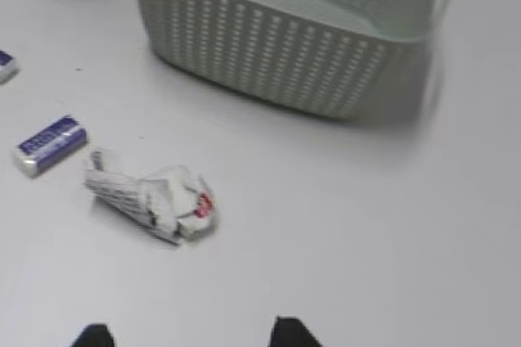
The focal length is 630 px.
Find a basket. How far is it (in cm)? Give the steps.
Pixel: (301, 44)
Opposite edges: (149, 39), (432, 39)
Size in the image = 432 - 149 = 283 px
Real size: about 19.0 cm
Distance = focal length * real size / size in the image = 630 * 19.0 / 283 = 42.3 cm
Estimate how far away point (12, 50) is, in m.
0.46
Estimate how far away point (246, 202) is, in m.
0.42
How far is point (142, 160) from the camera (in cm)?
42.8
